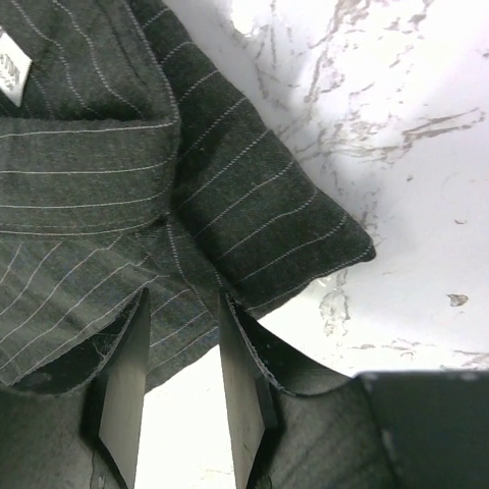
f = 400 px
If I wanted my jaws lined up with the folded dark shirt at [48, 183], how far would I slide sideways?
Left by 1.5 inches

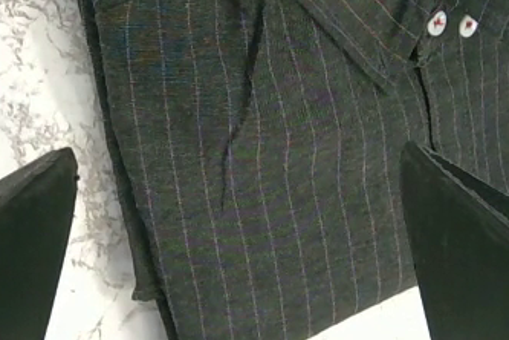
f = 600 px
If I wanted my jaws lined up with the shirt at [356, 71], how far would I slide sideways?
Right by 1.9 inches

